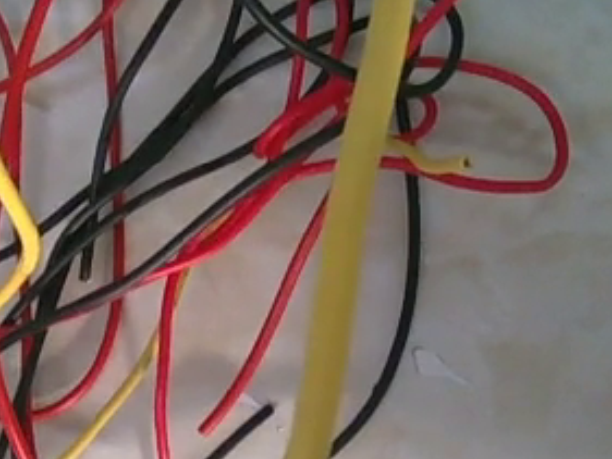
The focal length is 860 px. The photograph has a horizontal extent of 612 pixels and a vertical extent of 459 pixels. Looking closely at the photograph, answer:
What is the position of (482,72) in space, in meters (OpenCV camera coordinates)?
(0.047, -0.041, 0.246)

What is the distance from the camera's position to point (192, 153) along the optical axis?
0.825 ft

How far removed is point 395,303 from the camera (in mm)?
236

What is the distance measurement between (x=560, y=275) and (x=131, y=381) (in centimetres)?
11.9

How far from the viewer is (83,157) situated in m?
0.255

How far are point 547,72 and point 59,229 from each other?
0.467 feet

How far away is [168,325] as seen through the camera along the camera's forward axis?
23.7cm

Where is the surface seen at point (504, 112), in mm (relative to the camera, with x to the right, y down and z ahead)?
(53, -31, 245)

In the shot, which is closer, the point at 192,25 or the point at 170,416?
the point at 170,416

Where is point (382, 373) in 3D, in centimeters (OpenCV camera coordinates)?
(2.0, 3.9, 23.2)

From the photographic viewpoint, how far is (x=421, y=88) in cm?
24.2

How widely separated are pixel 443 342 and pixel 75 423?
0.345ft

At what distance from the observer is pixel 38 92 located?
261 millimetres

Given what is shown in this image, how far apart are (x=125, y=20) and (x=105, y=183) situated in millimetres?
54

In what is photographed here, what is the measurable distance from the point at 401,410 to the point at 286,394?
0.102 feet

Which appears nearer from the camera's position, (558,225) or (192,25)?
(558,225)

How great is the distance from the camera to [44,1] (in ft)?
0.839

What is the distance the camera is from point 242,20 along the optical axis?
259mm

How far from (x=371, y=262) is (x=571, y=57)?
0.076m

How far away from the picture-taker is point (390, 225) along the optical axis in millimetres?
241
